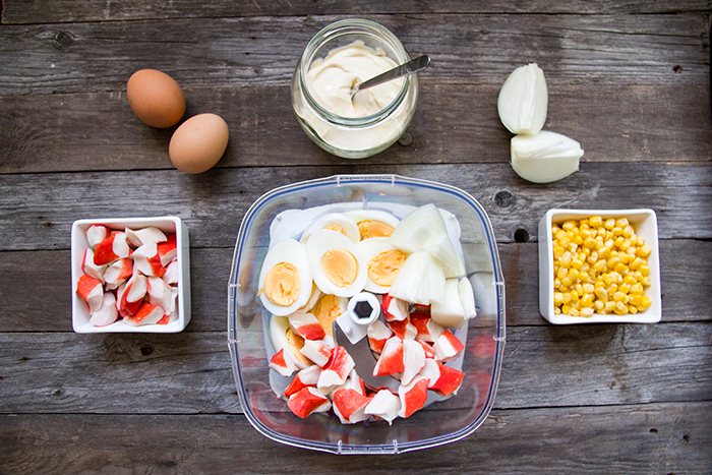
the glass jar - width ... 0.098 m.
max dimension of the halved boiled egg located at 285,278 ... 0.059 m.
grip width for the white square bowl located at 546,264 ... 0.098 m.
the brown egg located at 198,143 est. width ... 0.044 m.
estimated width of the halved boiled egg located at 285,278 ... 0.041 m.
